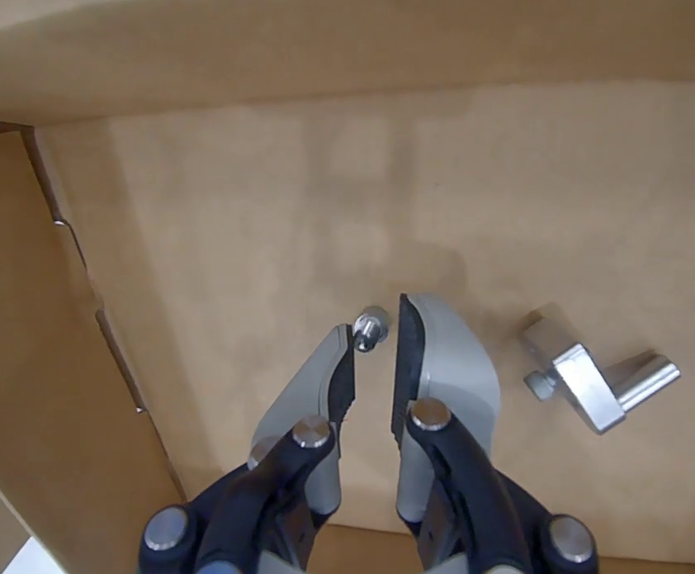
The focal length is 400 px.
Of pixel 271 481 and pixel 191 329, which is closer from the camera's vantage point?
pixel 271 481

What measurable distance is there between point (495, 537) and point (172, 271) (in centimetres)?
13.8

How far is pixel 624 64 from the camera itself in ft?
0.303

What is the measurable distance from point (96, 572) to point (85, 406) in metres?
0.076

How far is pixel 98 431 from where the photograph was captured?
0.534 ft

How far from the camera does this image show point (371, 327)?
0.134 metres

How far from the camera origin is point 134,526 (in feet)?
0.587

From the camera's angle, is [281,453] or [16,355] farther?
[16,355]

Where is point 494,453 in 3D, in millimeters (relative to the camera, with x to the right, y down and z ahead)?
(63, 69, 157)

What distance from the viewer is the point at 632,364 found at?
0.131m

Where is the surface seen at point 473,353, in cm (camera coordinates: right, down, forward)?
(3.4, 1.8, 10.3)

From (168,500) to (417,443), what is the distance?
185 millimetres

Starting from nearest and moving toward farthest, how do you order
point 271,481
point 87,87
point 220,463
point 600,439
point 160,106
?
1. point 271,481
2. point 87,87
3. point 160,106
4. point 600,439
5. point 220,463

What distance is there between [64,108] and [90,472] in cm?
13.9

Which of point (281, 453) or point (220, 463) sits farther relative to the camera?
point (220, 463)

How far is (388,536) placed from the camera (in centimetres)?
19.0

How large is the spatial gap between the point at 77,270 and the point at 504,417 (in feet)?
0.590

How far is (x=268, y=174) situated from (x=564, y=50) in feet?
0.280

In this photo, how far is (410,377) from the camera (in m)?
0.104

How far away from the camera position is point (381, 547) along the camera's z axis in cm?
18.5

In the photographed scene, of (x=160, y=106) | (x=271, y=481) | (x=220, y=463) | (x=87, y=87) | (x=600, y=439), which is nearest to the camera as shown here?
(x=271, y=481)

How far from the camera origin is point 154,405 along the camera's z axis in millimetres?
186

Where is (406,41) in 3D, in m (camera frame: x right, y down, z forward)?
(0.012, -0.047, 0.080)
